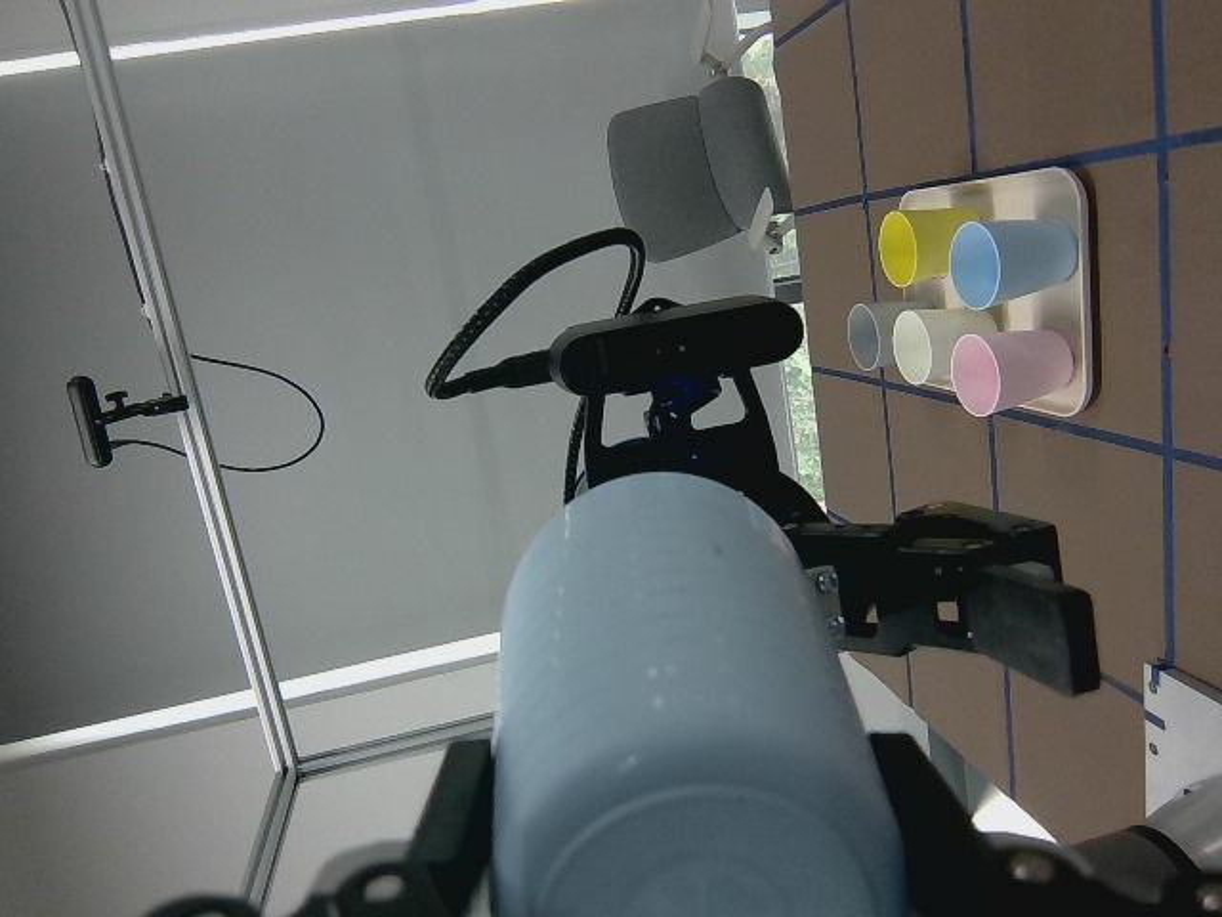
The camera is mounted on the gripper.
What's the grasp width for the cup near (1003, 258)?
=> 6.5 centimeters
